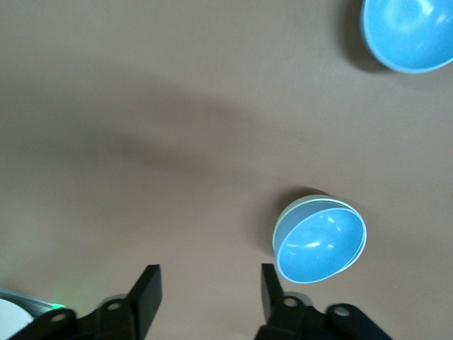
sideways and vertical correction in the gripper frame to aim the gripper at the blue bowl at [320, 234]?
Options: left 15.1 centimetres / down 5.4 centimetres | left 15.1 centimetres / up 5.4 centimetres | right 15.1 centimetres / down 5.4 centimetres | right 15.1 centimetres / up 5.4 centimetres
right 15.1 centimetres / down 5.4 centimetres
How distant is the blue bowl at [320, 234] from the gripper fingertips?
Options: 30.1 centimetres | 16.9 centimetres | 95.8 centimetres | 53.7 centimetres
30.1 centimetres
